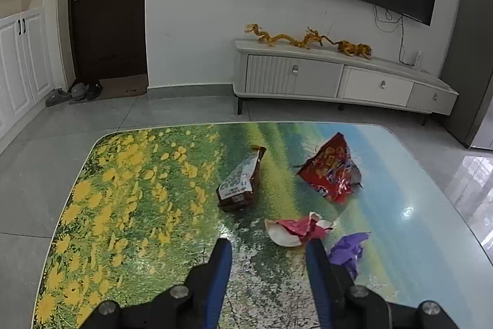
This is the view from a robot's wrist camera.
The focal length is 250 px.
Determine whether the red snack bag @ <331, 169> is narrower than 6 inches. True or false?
True.
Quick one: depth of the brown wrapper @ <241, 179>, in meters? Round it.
About 0.27 meters from the camera.
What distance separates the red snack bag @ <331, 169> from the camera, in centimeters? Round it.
I'd estimate 30 centimeters.
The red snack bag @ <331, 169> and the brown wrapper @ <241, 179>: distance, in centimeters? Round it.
Around 11 centimeters.
